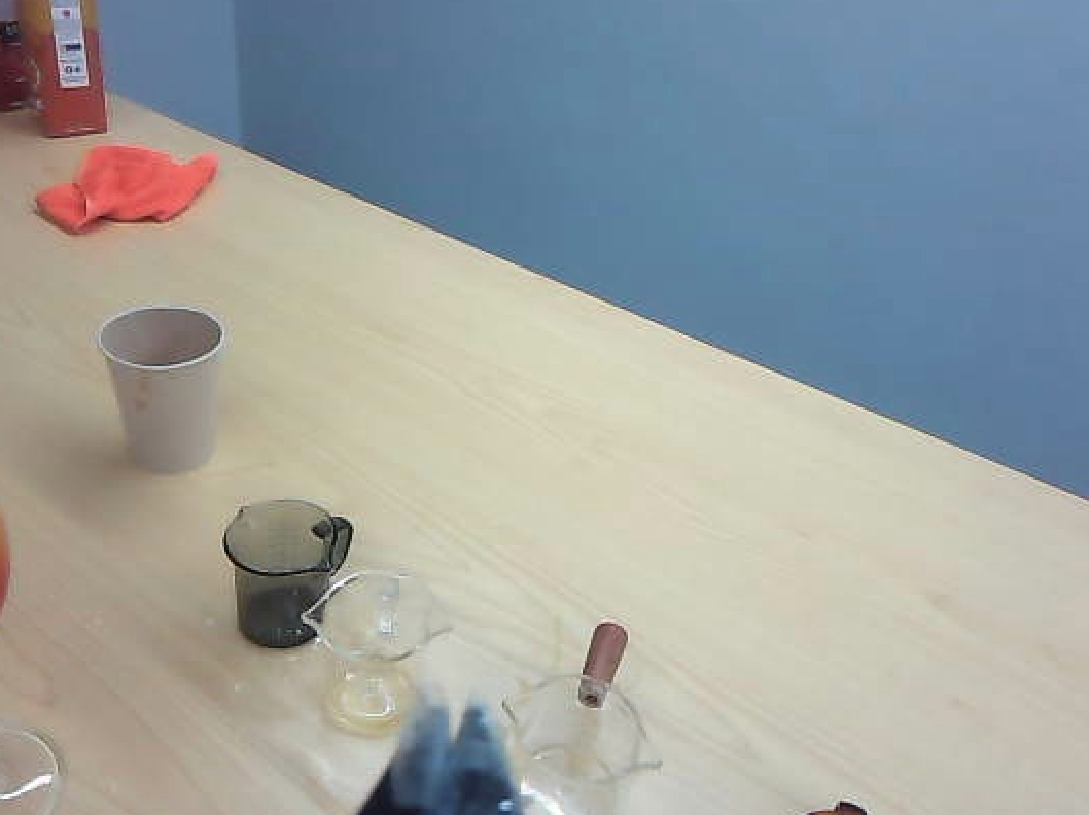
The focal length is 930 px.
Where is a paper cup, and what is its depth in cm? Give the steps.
Position in the image: (163, 348)
Opposite edges: (161, 307), (161, 472)
Span in the image = 472 - 307 = 165 px
Physical span ≈ 11.0 cm
Distance = focal length × physical span / span in the image = 930 × 11.0 / 165 = 62.0 cm
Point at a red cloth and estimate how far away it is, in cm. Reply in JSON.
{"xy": [126, 184], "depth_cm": 93.9}
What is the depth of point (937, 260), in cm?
161.6
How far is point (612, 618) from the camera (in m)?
0.57
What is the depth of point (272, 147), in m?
2.31
